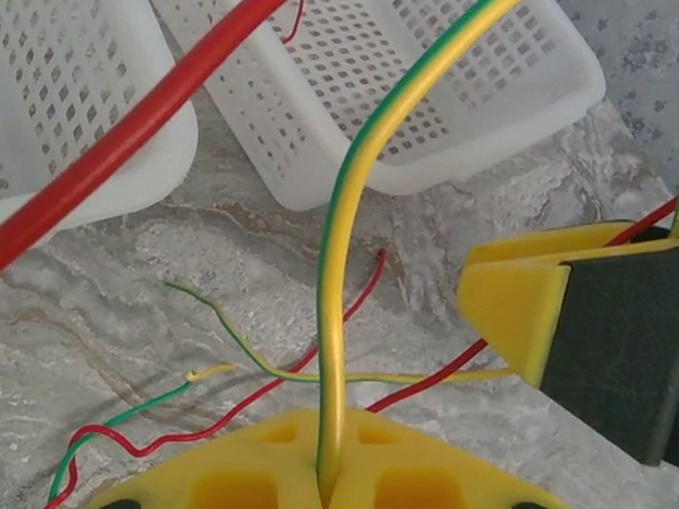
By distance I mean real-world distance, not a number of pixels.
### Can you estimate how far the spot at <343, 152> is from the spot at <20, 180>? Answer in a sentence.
The 3D distance between the spot at <20, 180> and the spot at <343, 152> comes to 15.3 centimeters.

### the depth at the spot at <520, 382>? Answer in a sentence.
The photo places the spot at <520, 382> at a depth of 38.9 centimeters.

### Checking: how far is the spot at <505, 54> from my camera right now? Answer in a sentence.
Seen from the camera, the spot at <505, 54> lies at a depth of 42.4 centimeters.

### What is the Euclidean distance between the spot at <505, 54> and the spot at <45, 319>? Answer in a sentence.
Between the spot at <505, 54> and the spot at <45, 319>, the distance is 34.8 centimeters.

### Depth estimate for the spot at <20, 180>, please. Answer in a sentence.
The scene depth at the spot at <20, 180> is 26.8 centimeters.

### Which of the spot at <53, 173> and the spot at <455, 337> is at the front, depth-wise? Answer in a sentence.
Looking at the spot at <53, 173> and the spot at <455, 337>, the camera sits closer to the spot at <53, 173>.

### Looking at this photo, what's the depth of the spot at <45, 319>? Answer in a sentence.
The distance from the camera to the spot at <45, 319> is 25.7 centimeters.

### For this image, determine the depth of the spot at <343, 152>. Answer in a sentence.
The spot at <343, 152> sits 24.2 centimeters from the camera.

